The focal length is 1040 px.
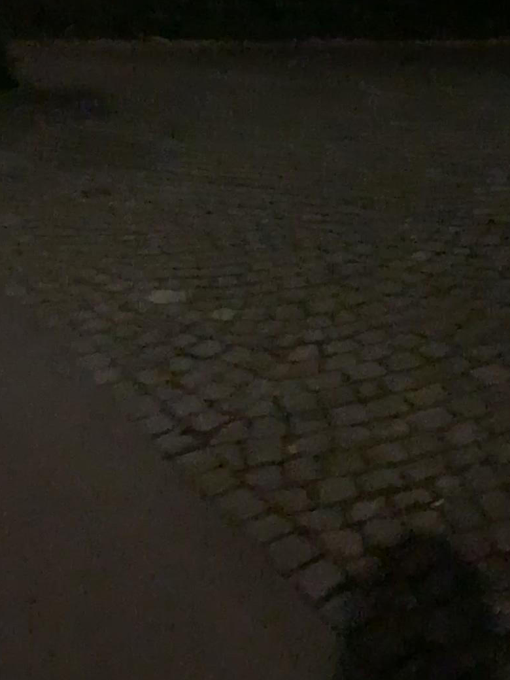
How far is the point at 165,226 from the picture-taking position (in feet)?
13.5

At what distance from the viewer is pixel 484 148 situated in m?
4.79

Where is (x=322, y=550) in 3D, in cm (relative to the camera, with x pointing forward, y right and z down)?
(218, 14, 43)

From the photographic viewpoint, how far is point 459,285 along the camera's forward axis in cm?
332

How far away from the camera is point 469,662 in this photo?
1.85 meters

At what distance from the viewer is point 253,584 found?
82.7 inches

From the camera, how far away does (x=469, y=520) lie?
7.22 ft

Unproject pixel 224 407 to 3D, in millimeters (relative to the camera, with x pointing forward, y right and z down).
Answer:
(2748, -80, 176)

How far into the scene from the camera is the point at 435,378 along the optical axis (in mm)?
2767

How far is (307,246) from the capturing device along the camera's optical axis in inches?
149

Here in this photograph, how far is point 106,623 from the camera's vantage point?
6.69ft

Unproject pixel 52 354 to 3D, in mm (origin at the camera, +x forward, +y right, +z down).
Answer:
(3122, -604, 41)

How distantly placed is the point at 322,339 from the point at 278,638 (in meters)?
1.24
